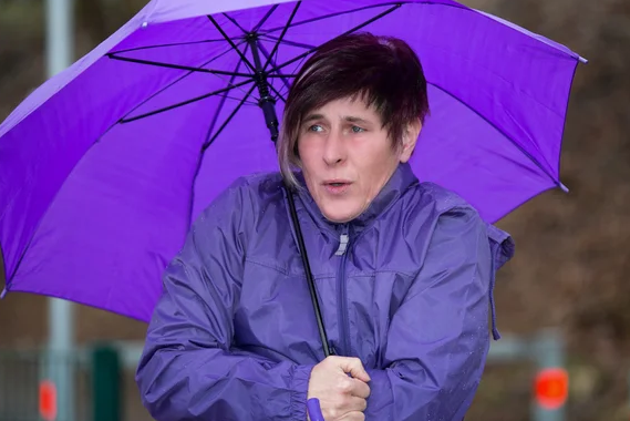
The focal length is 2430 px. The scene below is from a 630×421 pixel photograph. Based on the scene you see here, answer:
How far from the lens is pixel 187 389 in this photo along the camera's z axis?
6.11m

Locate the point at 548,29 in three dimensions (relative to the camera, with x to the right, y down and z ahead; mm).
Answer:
(2295, -1778, 23876)

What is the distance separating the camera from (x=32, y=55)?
39.0 m

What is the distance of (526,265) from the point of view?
24.4 meters

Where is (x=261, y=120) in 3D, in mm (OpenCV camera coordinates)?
(-185, -314, 8461)

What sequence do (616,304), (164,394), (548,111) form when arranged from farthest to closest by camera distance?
(616,304) > (548,111) > (164,394)

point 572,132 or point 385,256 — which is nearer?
point 385,256

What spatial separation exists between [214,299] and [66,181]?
69.8 inches

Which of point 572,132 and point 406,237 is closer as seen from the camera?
point 406,237

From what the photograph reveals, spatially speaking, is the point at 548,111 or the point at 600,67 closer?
the point at 548,111

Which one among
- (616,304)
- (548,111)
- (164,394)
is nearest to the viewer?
(164,394)

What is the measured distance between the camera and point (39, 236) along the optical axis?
805cm

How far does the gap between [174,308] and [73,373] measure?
46.0ft

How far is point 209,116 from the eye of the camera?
8.34 meters

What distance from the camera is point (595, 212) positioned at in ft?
77.6

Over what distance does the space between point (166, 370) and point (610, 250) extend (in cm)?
1749

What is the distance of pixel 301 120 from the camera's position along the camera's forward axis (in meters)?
6.71

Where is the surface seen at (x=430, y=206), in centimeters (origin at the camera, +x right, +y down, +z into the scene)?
(31, -1, 650)

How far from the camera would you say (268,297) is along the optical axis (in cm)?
636

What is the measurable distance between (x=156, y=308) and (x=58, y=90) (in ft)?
2.26

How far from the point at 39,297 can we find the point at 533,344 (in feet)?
65.9

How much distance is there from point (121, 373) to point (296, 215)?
1110cm

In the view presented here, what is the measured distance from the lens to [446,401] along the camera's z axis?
20.0 ft
